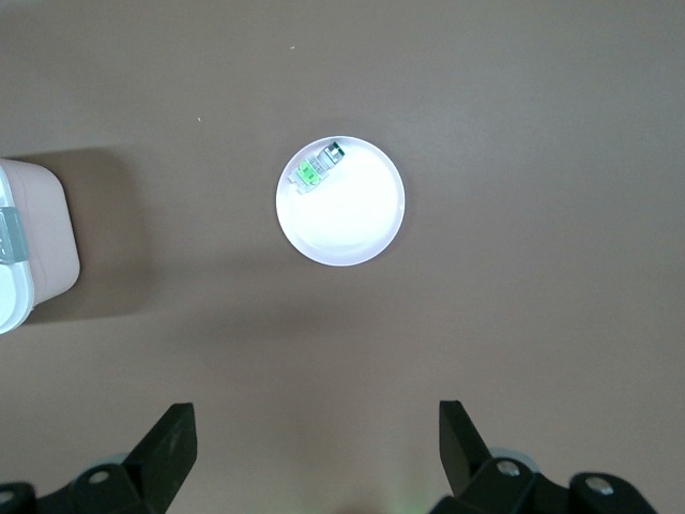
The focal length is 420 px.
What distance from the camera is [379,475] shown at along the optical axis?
26.96 inches

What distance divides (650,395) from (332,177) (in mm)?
600

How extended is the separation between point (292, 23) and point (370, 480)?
0.716 m

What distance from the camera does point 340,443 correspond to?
678mm

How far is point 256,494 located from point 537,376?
0.505 metres

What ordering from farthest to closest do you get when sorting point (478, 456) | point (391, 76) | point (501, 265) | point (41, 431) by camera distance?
point (41, 431)
point (501, 265)
point (391, 76)
point (478, 456)

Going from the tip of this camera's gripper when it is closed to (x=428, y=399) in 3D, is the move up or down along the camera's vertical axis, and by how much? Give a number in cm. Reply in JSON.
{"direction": "down", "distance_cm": 16.5}

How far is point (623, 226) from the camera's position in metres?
0.601

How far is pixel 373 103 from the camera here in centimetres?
58.5

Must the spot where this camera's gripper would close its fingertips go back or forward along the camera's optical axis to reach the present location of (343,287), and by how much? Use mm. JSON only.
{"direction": "forward", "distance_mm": 469}

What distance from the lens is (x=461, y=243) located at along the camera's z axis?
24.18 inches

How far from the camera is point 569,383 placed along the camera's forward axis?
64.5cm

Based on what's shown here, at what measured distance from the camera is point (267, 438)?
0.681m

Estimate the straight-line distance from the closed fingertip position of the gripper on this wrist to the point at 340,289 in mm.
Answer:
469

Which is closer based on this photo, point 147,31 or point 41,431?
point 147,31

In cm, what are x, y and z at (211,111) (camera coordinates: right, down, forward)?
(-19.3, -21.2, 59.5)

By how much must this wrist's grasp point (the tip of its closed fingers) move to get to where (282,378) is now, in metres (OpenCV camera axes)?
(-0.090, 0.132, 0.498)

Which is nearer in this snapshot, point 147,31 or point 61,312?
point 147,31

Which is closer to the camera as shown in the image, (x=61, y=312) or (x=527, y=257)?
(x=527, y=257)

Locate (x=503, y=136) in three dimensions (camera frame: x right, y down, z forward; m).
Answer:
(0.226, -0.174, 0.586)

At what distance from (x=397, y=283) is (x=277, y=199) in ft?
0.711

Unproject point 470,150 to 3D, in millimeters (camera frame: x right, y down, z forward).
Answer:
(180, -155, 591)

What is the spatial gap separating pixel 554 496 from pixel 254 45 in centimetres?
62.3

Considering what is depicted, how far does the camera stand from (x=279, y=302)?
640mm

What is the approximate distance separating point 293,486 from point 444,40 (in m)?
0.733

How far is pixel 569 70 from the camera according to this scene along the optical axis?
56.8 centimetres

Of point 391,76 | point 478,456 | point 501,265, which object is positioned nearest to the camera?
point 478,456
